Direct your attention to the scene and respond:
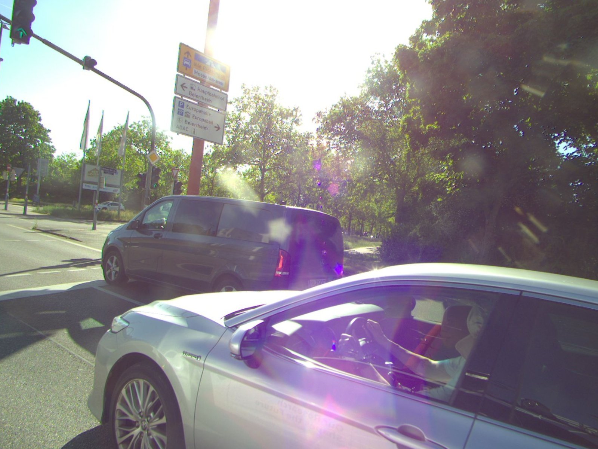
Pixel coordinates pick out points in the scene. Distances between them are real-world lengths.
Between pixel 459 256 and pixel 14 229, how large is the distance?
19.0m

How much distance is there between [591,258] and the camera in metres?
11.5

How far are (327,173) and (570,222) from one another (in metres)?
19.4

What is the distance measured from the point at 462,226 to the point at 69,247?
16.2 m

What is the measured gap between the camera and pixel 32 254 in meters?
10.6

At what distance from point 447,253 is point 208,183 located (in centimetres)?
4525

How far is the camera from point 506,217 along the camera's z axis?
54.7 ft

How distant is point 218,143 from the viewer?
13964 mm

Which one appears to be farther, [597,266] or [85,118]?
[85,118]

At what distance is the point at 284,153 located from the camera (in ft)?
109

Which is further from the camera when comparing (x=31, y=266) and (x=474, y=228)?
(x=474, y=228)

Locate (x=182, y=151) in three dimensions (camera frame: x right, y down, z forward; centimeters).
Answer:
(-2393, -1442, 7838)

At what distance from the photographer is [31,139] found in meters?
55.8

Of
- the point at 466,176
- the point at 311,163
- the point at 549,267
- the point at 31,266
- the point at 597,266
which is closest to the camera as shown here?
the point at 31,266

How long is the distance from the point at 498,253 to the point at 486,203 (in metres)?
3.02

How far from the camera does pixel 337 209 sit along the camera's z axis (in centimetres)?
3027

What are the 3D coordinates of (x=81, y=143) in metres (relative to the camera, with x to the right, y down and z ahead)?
(-19.51, -6.98, 34.72)

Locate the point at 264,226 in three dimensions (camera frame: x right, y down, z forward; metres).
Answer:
(-0.49, 0.02, 5.38)

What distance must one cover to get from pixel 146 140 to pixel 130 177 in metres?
4.53

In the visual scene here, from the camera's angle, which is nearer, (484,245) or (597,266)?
(597,266)

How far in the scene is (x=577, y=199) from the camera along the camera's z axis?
48.5 feet

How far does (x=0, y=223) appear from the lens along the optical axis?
59.7 feet

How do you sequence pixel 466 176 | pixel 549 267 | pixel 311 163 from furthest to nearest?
pixel 311 163 → pixel 466 176 → pixel 549 267
